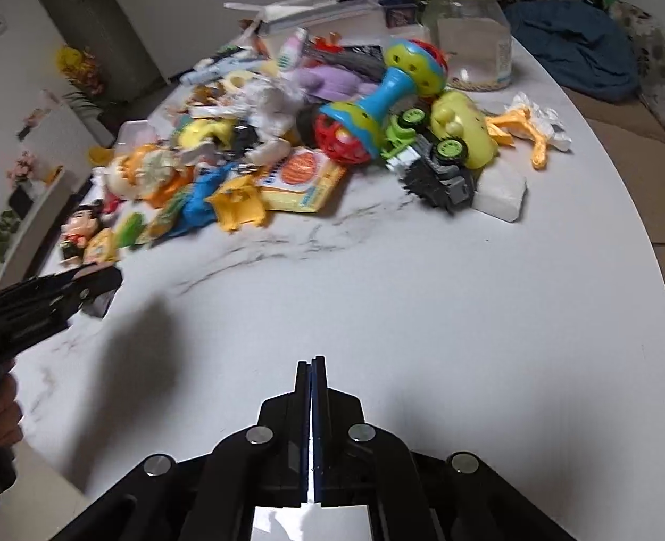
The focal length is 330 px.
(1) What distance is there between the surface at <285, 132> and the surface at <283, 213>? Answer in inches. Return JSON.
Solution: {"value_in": 3.5}
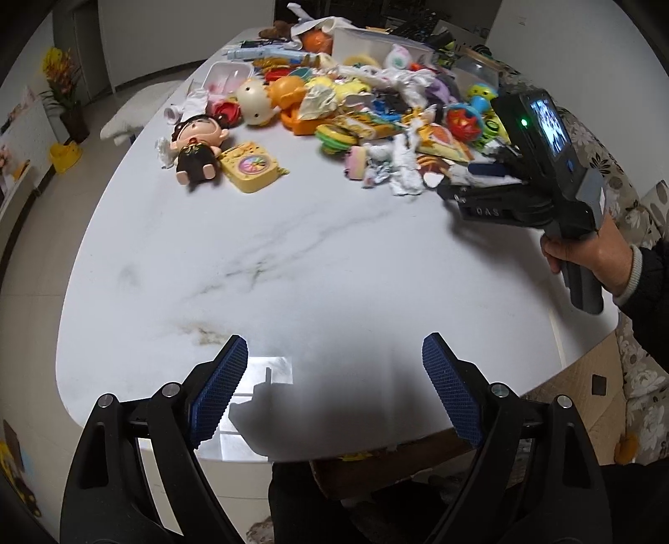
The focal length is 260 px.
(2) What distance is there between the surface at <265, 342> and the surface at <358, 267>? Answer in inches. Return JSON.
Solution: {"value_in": 3.7}
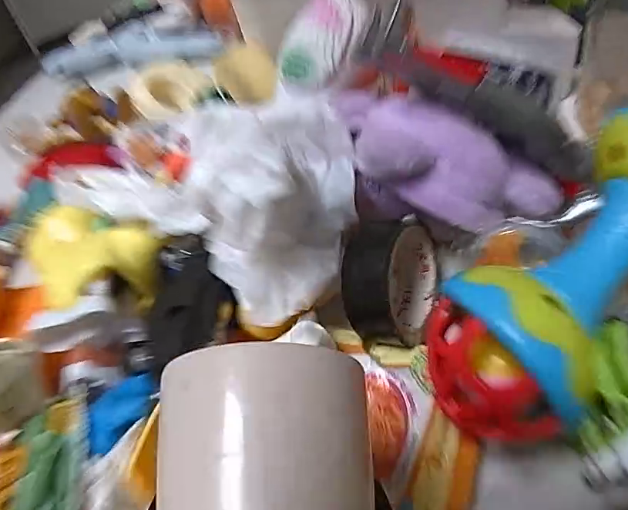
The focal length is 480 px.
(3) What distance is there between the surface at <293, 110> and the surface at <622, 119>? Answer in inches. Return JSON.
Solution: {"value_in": 5.4}
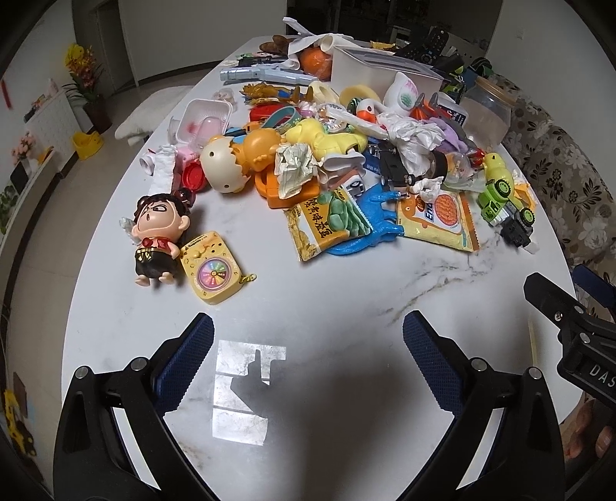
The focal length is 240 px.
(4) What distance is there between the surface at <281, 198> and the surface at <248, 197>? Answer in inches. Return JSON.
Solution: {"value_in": 2.3}
